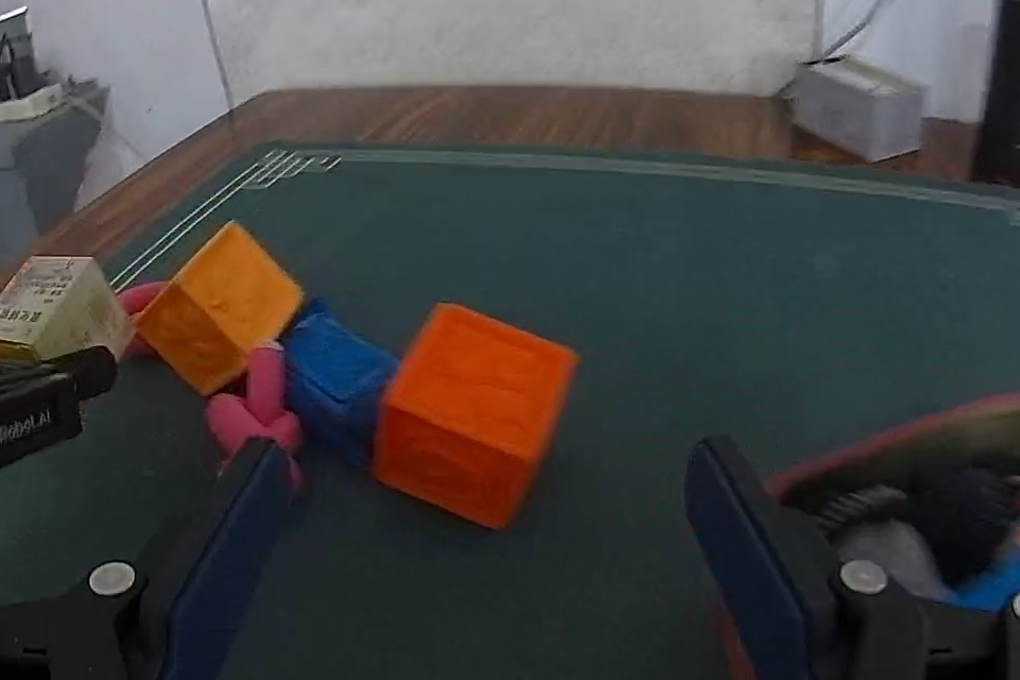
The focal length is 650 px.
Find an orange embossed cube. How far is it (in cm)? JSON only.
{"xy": [473, 403], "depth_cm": 21.2}
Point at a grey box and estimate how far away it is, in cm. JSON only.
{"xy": [856, 105], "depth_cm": 47.1}
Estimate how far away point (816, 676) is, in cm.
5.8
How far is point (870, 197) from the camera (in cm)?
41.8
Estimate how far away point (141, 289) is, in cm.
34.1
